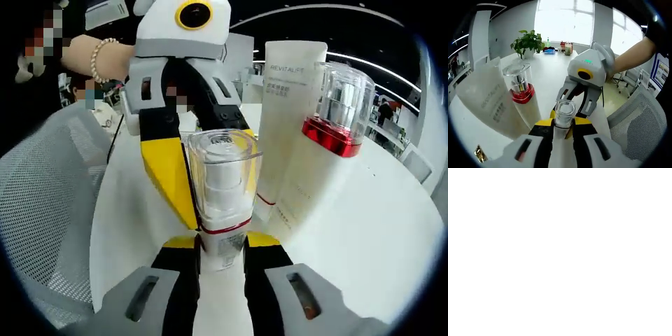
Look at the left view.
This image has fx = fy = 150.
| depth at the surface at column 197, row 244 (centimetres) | 9.1 |
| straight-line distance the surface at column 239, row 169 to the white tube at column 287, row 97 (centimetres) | 7.9 |
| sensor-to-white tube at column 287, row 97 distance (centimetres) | 9.6 |
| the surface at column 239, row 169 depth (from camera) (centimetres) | 5.9 |
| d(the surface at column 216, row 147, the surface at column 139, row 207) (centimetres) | 16.9 |
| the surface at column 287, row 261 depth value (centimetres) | 6.3 |
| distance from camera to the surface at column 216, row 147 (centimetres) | 6.5 |
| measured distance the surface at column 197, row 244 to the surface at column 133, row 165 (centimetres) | 23.7 |
